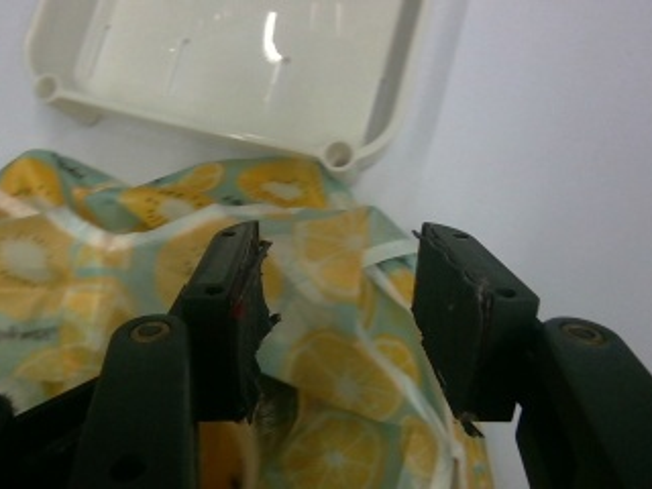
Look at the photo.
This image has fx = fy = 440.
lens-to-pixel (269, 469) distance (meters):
0.194
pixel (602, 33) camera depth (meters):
0.235
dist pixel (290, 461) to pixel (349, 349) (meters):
0.068
